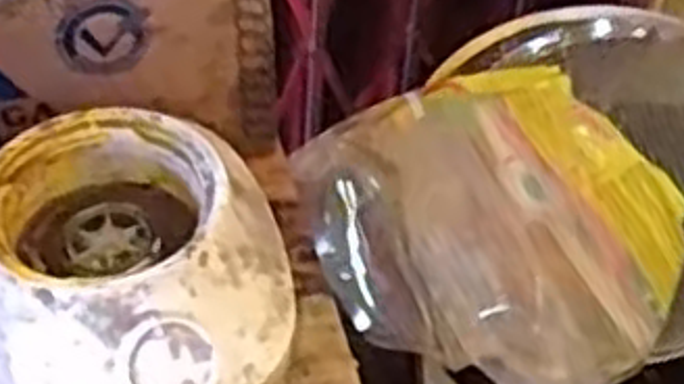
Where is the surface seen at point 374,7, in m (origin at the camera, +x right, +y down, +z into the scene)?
(0.035, -0.201, 1.387)

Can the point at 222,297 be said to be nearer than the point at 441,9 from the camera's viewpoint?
Yes

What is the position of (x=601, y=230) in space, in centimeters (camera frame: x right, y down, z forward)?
(17.4, 2.6, 85.4)

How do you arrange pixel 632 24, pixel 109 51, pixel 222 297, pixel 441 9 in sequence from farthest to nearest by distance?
pixel 441 9 → pixel 632 24 → pixel 109 51 → pixel 222 297

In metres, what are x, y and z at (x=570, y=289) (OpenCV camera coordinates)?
(0.144, 0.061, 0.801)

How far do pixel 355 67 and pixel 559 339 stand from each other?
28.59 inches

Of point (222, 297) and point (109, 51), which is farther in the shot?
point (109, 51)

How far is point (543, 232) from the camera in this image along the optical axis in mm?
805

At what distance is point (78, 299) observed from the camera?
55.8cm

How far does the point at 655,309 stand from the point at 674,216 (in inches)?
3.88

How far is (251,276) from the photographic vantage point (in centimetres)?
59.2

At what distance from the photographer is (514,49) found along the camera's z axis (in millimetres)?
997

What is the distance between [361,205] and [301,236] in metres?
0.086

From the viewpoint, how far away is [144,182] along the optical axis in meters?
0.647

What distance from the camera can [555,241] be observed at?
0.811 m

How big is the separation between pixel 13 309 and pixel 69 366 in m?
0.036

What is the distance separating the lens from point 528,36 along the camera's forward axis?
999 millimetres

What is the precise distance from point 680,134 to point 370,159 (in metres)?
0.282

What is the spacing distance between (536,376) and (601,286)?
0.096 meters

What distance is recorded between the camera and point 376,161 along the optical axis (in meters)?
0.873

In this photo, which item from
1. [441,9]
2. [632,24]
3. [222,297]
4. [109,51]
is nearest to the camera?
[222,297]

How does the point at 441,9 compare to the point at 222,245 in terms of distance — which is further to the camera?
the point at 441,9

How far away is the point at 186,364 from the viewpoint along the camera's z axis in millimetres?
556
